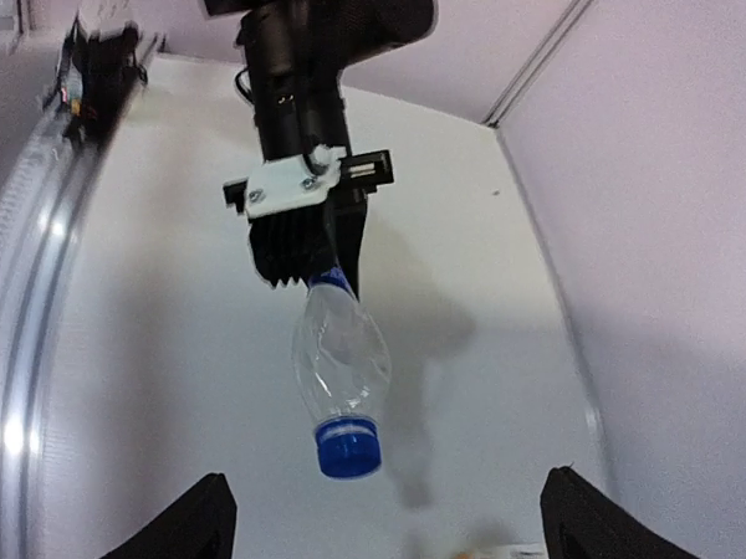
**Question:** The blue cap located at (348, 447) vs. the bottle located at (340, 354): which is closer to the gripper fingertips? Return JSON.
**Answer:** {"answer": "blue cap"}

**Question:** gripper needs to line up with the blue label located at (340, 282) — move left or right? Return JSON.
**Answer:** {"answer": "left"}

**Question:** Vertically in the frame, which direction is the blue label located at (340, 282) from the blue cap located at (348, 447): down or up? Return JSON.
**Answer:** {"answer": "up"}

